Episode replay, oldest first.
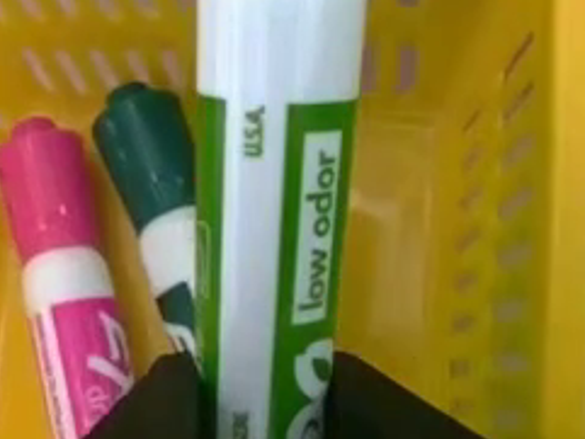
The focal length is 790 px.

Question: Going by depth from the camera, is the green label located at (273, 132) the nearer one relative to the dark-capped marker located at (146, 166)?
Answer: Yes

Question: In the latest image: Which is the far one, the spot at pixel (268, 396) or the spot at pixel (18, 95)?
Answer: spot at pixel (18, 95)

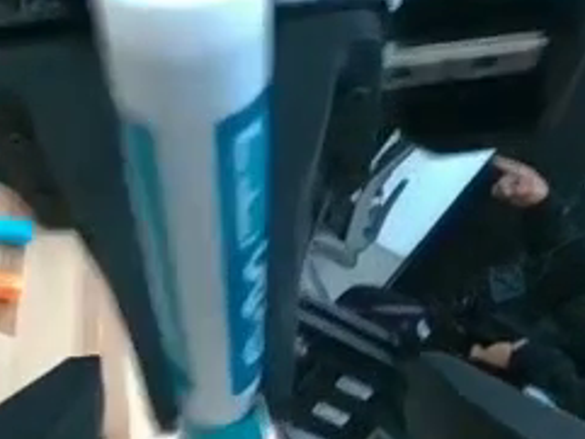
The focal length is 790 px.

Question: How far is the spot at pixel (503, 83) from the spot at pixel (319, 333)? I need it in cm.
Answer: 63.7

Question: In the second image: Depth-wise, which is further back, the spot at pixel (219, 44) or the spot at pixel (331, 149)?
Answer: spot at pixel (331, 149)

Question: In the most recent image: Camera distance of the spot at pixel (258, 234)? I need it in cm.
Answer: 11.0

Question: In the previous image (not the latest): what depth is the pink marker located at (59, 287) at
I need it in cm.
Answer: 13.7

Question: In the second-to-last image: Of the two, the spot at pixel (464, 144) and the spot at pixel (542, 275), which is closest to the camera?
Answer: spot at pixel (542, 275)

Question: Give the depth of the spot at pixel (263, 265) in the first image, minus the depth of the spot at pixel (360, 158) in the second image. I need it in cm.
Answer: -10.8

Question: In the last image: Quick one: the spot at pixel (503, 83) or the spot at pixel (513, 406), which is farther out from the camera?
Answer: spot at pixel (503, 83)

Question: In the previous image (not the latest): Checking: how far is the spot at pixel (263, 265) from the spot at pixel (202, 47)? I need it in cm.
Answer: 2.4

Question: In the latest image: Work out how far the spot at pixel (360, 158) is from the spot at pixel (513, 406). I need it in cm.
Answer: 11.0

